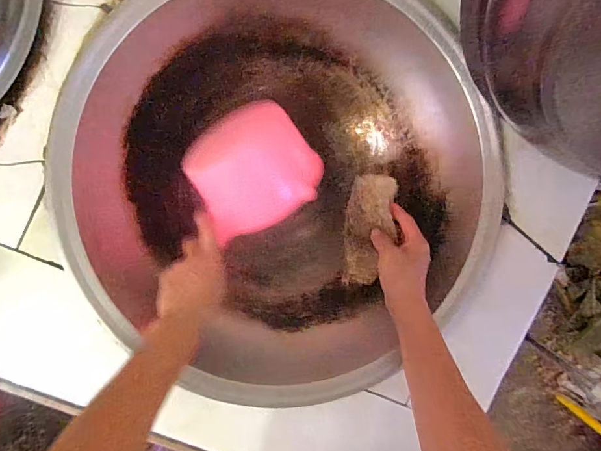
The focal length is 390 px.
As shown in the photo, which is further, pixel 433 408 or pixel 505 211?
pixel 505 211

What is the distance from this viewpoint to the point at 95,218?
0.452 meters

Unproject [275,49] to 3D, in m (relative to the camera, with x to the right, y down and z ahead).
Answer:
(-0.037, -0.257, 0.553)

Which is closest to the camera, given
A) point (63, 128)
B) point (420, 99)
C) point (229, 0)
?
point (63, 128)

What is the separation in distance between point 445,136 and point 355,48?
0.583 ft

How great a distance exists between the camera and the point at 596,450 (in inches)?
45.34

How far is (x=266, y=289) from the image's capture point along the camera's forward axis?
1.963 feet

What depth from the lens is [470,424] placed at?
418 millimetres

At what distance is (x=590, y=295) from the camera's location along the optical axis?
115.6 centimetres

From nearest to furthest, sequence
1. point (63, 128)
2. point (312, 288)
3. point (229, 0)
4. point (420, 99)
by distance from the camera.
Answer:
1. point (63, 128)
2. point (229, 0)
3. point (420, 99)
4. point (312, 288)

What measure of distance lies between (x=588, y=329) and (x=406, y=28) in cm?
110.8

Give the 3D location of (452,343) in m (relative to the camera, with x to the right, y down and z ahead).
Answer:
(0.199, 0.154, 0.538)

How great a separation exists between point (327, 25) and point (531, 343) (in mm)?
1173

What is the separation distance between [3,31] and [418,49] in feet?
1.612

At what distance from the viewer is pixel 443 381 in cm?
44.1

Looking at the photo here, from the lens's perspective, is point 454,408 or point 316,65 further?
point 316,65

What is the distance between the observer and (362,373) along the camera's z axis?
1.805 ft

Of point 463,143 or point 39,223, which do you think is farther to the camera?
point 463,143

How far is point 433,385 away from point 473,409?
0.140ft

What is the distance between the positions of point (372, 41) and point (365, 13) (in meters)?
0.038

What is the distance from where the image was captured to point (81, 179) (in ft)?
1.431

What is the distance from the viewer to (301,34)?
1.778ft

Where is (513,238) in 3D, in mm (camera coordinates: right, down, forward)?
(284, 15, 541)
